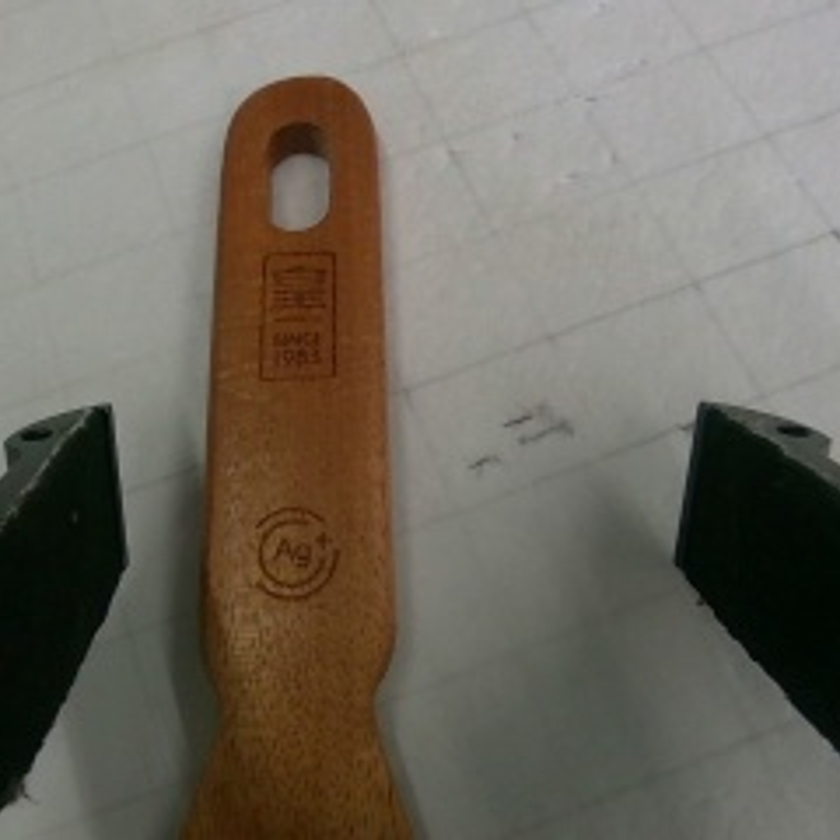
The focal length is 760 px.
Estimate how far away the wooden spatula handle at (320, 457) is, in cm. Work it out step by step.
Actual size: about 2.4 cm
Endpoints: (207, 459), (386, 456)
Size in pixels = sqrt((386 - 207)^2 + (459 - 456)^2) = 179 px
Distance = focal length * actual size / size in pixels = 760 * 2.4 / 179 = 10.2 cm
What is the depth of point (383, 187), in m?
0.124
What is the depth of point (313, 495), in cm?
9.8
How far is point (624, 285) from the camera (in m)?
0.115
